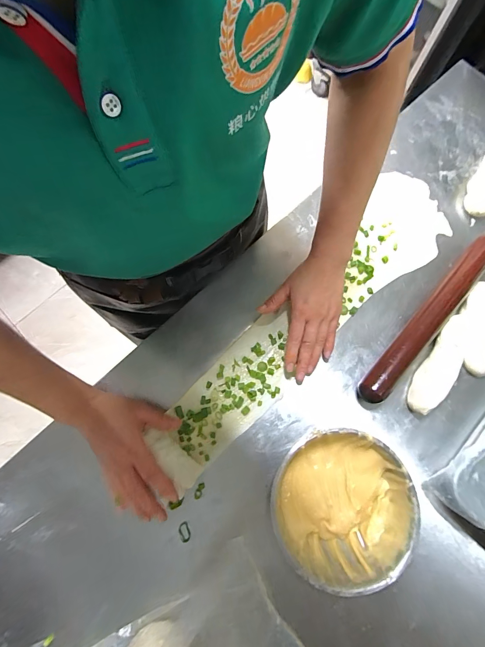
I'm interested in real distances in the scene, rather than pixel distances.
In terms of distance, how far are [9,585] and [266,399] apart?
40.0cm

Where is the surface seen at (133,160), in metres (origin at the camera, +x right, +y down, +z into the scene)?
(-0.061, -0.092, 0.179)

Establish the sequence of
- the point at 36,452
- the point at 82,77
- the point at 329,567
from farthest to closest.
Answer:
the point at 36,452
the point at 329,567
the point at 82,77

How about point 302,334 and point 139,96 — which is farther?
point 302,334

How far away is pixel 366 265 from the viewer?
1.650 feet

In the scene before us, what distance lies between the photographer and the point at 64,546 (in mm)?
405

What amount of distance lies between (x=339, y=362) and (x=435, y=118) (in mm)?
498

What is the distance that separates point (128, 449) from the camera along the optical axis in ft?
1.225

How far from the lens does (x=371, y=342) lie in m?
0.473

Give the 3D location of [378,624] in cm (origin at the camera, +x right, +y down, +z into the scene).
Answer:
(17.4, 38.5, 40.6)

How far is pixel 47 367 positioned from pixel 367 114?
0.441 m

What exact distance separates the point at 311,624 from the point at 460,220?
63.8cm

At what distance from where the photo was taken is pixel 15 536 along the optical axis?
41.1cm

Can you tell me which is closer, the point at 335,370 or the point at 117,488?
the point at 117,488

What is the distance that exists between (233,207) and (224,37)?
147mm

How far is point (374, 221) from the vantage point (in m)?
0.529

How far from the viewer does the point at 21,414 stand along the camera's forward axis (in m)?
1.277

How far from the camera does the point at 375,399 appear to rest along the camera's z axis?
433 mm

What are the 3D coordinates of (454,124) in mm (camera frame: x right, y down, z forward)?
(389, -365, 584)

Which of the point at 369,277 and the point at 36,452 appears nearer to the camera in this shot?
the point at 36,452

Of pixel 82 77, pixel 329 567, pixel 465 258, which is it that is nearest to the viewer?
pixel 82 77

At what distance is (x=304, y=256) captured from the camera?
0.514m

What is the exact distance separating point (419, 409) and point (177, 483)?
1.103 feet
